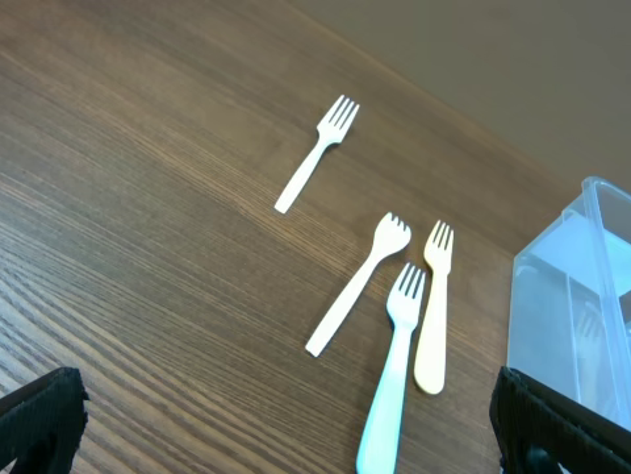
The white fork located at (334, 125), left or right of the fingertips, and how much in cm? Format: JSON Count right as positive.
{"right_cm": 4.3}
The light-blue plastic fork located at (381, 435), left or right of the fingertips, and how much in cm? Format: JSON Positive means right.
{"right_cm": 5.2}
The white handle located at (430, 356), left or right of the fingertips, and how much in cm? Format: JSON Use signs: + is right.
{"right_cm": 9.5}
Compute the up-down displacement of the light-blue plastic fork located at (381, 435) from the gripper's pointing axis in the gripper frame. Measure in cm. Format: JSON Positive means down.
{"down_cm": 12.9}
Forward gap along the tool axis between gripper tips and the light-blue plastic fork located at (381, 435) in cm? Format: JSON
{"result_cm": 9.3}
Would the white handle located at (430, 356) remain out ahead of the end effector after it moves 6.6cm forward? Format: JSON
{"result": true}
